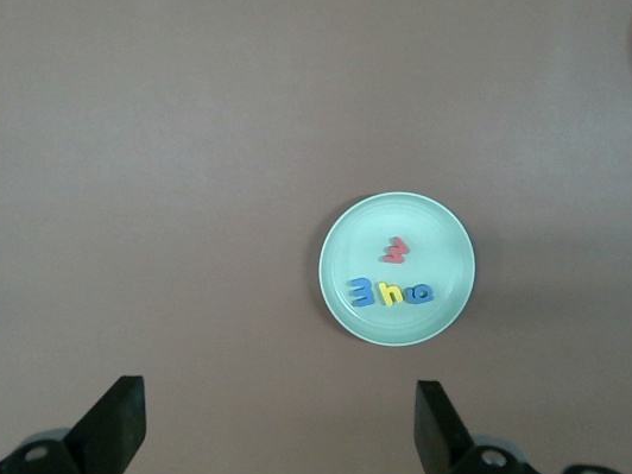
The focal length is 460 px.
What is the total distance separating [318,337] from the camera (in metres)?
0.62

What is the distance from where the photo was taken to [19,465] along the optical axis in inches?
3.94

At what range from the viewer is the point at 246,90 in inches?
22.94

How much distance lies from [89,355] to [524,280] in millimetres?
593

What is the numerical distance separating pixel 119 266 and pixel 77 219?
8.1 centimetres

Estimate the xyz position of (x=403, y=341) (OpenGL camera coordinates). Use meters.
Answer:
(0.113, -0.135, -0.599)

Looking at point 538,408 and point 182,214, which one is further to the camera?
point 538,408

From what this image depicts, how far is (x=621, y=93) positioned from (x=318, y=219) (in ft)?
1.41

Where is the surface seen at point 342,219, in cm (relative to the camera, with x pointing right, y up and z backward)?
(3.3, 2.3, -58.2)

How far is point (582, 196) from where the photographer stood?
613 mm

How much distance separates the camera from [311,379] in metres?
0.63

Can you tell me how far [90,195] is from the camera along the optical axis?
59.0 cm

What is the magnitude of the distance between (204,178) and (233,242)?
0.298ft

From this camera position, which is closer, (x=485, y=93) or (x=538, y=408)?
(x=485, y=93)

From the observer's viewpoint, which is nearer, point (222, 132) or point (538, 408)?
point (222, 132)

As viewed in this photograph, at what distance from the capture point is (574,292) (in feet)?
2.06

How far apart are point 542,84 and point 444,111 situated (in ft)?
0.43

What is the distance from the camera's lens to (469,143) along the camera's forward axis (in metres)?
0.60

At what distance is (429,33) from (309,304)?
1.258 ft

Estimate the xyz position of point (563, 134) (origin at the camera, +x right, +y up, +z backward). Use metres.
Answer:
(0.325, 0.134, -0.603)

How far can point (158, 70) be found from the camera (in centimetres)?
57.6
